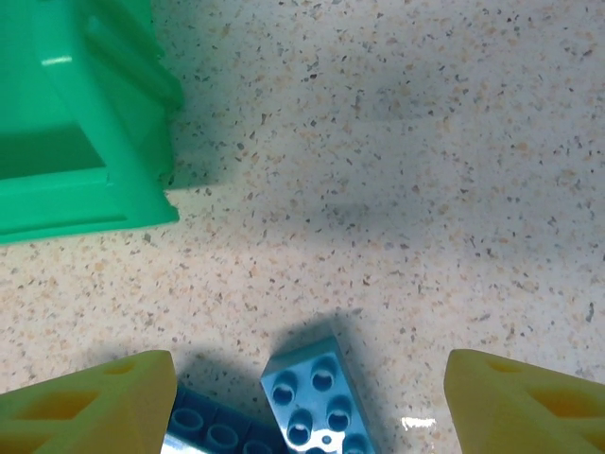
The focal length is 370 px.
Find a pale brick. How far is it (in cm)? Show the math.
Position in the image: (317, 402)
Endpoints: (277, 423), (354, 393)
Size in the image = √((354 − 277)² + (423 − 393)²) = 83 px
Physical size ≈ 3.2 cm
Depth = focal length × physical size ÷ size in the image = 370 × 3.2 ÷ 83 = 14.3 cm
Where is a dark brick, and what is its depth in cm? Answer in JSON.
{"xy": [219, 428], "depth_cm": 15.2}
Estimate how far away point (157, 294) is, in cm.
16.7
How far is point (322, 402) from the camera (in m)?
0.141
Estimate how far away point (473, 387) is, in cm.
7.9
